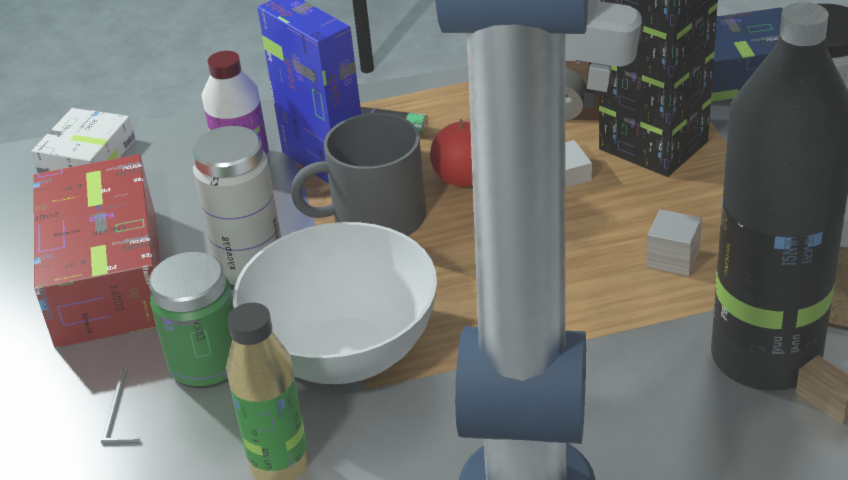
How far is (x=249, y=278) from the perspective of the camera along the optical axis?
1137 mm

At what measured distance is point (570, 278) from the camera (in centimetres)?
119.7

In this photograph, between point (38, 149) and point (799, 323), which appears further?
point (38, 149)

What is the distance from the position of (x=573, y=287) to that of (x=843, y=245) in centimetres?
24.1

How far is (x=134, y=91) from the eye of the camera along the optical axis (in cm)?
284.2

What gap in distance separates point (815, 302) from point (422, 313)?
297 mm

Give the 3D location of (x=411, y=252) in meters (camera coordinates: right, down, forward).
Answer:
(-0.010, 0.010, 1.148)

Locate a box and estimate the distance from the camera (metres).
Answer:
[94,250], 1.167 metres

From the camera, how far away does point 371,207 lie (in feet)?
4.03

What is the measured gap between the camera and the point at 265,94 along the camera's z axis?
279.6 centimetres

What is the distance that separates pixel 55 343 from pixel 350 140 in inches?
12.63

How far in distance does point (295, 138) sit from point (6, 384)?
0.37m

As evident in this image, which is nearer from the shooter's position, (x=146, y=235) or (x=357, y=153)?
(x=146, y=235)

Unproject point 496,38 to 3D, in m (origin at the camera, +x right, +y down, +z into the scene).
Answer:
(0.041, -0.113, 0.769)

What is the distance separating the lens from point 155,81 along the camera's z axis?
2.87m

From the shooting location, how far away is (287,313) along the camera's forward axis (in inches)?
45.85

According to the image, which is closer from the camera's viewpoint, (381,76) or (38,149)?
(38,149)

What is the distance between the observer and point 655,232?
3.862ft

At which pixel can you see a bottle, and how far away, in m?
(265, 396), 0.982 m
